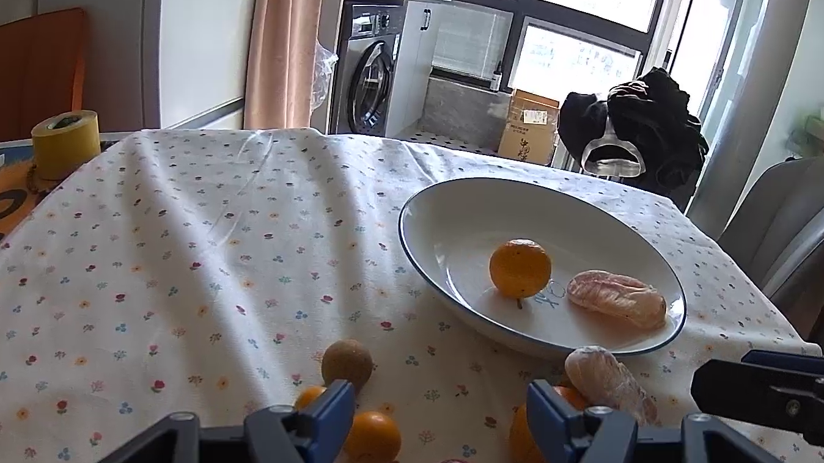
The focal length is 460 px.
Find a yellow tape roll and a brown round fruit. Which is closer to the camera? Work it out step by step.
Yellow tape roll: at (65, 142), depth ≈ 31.5 cm
Brown round fruit: at (346, 362), depth ≈ 21.1 cm
Depths: 21.1 < 31.5
Answer: brown round fruit
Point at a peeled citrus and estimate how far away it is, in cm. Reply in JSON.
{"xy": [617, 299], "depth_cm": 28.6}
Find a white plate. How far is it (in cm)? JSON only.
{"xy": [447, 203], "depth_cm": 34.2}
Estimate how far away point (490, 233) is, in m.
0.354
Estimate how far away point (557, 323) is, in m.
0.291
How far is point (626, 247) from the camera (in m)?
0.350
